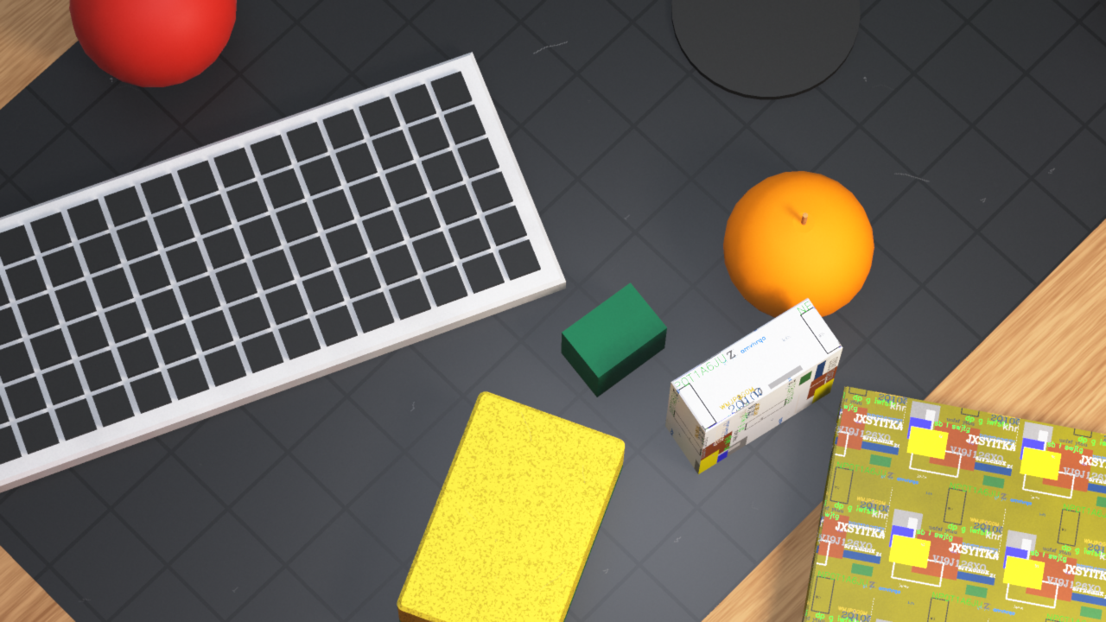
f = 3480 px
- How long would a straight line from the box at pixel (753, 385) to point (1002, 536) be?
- approx 0.14 metres
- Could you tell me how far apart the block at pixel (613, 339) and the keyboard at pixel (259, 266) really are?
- ~0.18 metres
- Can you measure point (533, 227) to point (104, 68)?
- approx 0.22 metres
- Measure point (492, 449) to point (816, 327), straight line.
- About 0.16 metres, straight-line.
